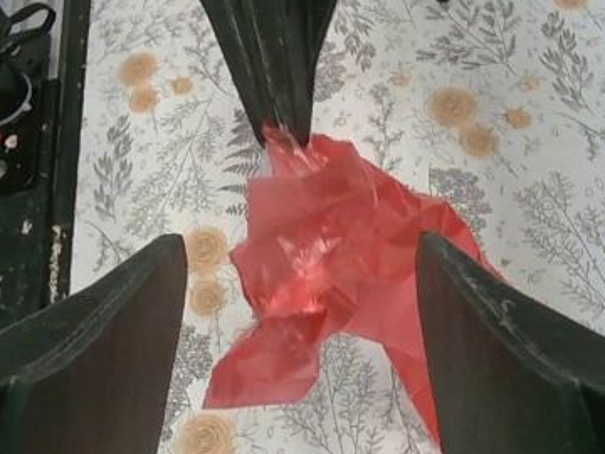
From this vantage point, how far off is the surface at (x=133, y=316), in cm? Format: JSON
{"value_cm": 10.6}
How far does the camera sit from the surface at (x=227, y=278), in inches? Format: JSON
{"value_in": 20.5}
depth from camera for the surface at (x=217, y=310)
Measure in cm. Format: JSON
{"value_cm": 51.1}
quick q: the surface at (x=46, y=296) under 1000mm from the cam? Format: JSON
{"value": true}
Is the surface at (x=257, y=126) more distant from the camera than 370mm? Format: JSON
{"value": false}
